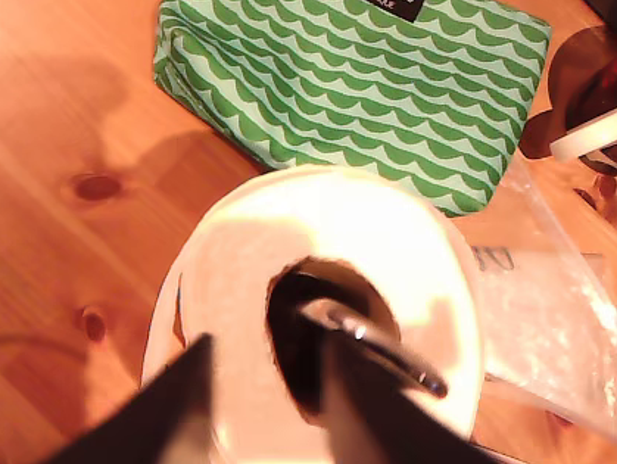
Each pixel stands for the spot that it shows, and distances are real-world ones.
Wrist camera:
Any idea how far point [261, 155] is from point [61, 68]?
Answer: About 141 mm
Find the distance between point [460, 171] and the camera.
Answer: About 377 mm
Find the depth of point [261, 155].
Answer: About 378 mm
How far away does point [58, 254] sit from the point where this was shot?
Answer: About 391 mm
Between point [177, 152] and point [460, 171], how far is it?
Answer: About 169 mm
How far into the scene is point [177, 152], counting from the camera?
Answer: About 409 mm
Tell me if point [61, 68] is nearer to the camera than 200 mm. True or false?
Answer: False
